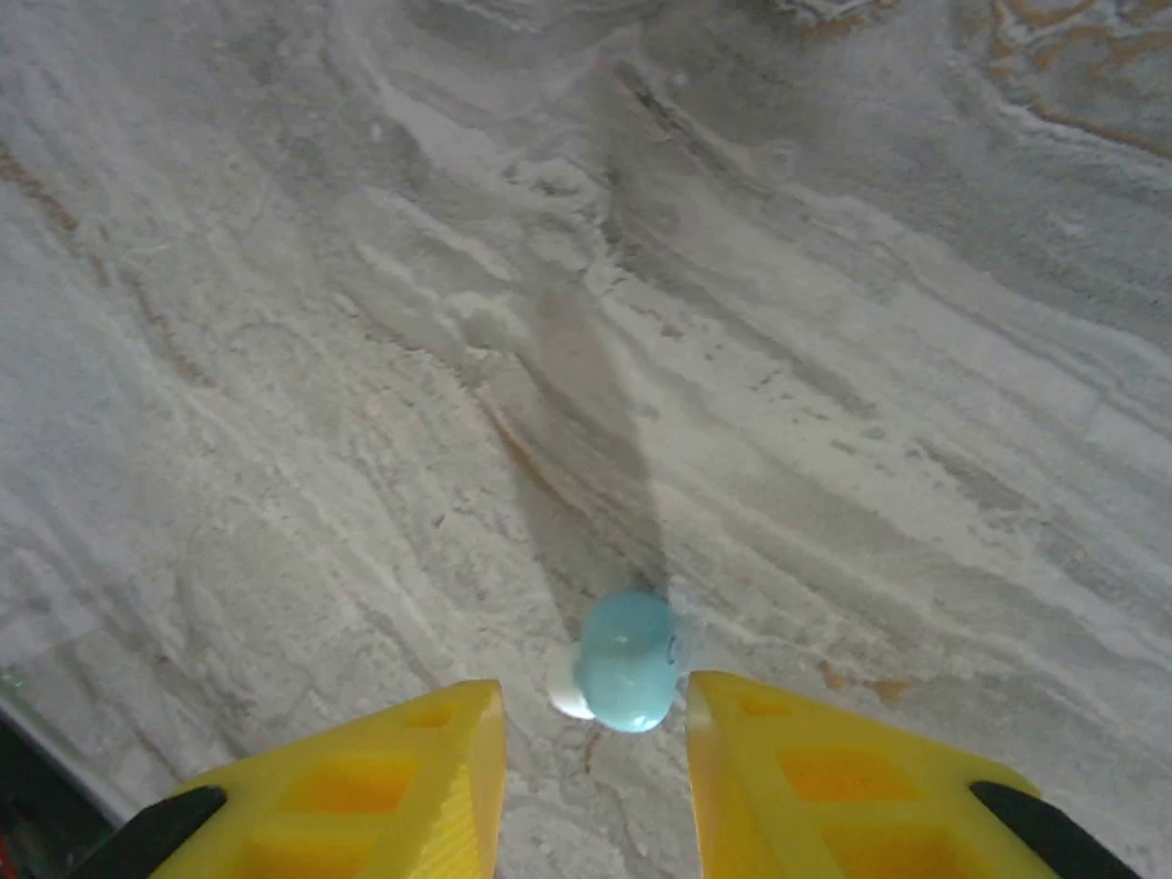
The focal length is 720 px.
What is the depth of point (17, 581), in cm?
24.1
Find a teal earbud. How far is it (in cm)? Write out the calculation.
Location: (629, 660)
Endpoints: (626, 592), (626, 731)
Apparent size = 731 - 592 = 139 px
Physical size ≈ 2.0 cm
Distance = focal length × physical size / apparent size = 720 × 2.0 / 139 = 10.4 cm
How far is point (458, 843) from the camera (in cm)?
6.5
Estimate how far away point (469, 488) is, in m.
0.127
